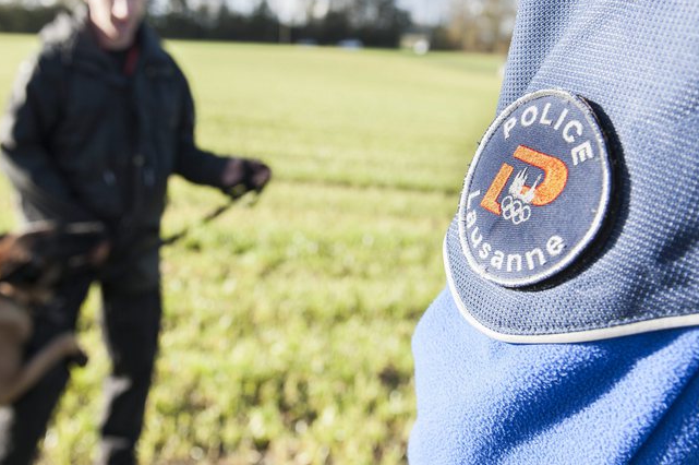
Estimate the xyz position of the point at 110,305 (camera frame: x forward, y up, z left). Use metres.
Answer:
(3.29, -0.31, 1.03)

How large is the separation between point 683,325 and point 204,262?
18.8 ft

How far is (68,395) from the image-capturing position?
390 centimetres

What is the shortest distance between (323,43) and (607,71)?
6778 centimetres

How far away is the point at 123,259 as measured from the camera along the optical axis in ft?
10.5

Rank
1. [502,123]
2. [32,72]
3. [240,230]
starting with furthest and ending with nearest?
[240,230] > [32,72] > [502,123]

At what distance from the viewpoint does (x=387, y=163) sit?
1265 cm

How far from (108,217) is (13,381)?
778 mm

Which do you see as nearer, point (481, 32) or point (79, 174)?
point (79, 174)

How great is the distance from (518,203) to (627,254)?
0.33ft

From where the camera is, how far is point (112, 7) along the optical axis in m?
3.05

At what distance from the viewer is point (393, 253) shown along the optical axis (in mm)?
6902

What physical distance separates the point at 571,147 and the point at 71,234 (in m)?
2.89

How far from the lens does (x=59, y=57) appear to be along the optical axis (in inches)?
116

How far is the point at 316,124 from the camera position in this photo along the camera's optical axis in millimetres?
17772

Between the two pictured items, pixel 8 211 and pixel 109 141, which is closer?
pixel 109 141

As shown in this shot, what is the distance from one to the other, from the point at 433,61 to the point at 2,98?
38418mm

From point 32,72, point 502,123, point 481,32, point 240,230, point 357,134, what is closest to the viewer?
point 502,123

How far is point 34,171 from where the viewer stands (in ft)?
9.81

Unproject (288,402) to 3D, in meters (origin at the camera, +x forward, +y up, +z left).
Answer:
(4.00, -0.87, 0.32)

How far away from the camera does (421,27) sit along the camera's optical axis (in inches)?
2700

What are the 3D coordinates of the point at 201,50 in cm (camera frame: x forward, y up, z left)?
(4704, 1126, 919)

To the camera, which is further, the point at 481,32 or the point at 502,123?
the point at 481,32
